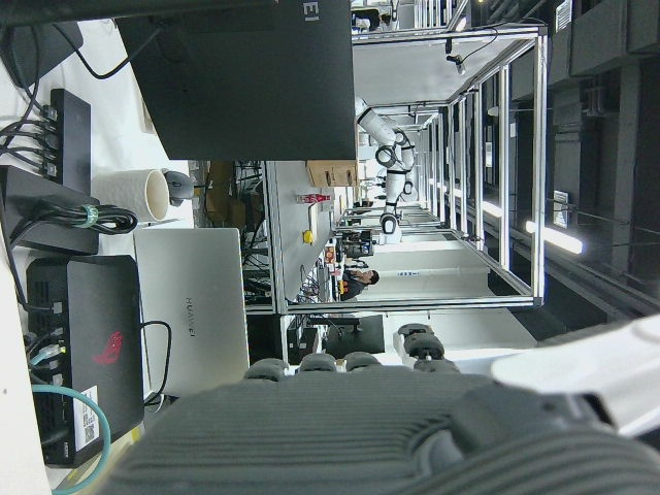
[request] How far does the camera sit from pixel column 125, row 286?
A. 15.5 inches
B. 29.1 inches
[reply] B
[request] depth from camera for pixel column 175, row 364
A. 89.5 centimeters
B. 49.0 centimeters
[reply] A
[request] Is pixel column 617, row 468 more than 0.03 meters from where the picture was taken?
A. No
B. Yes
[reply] B
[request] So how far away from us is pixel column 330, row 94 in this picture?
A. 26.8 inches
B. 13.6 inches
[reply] A
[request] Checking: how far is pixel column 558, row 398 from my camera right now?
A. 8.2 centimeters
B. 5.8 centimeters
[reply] A
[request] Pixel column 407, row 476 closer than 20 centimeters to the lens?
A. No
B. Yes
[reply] B
